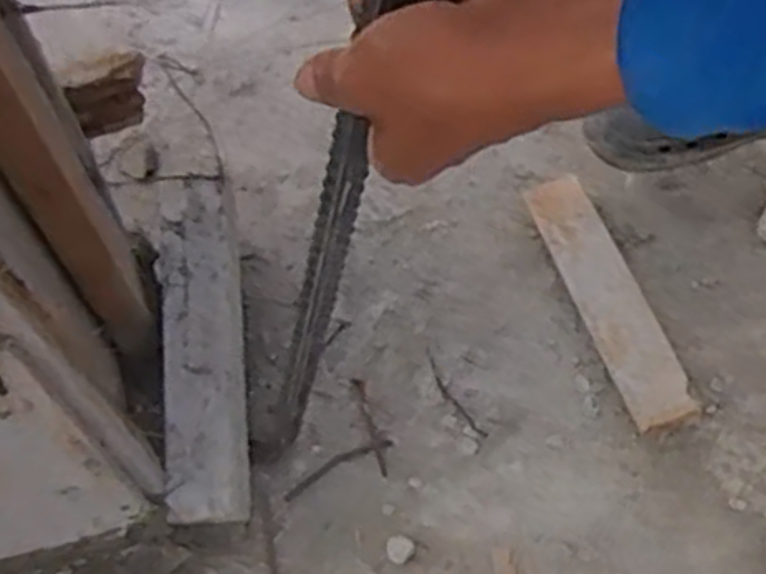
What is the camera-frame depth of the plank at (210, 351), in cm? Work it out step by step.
Opposite edges: (197, 178), (210, 524)
Physical size across the line of sight ≈ 28.4 cm
Size in the image = sqrt((210 - 197)^2 + (524 - 178)^2) = 346 px
Focal length ≈ 990 px
Distance = focal length * physical size / size in the image = 990 * 28.4 / 346 = 81.3 cm
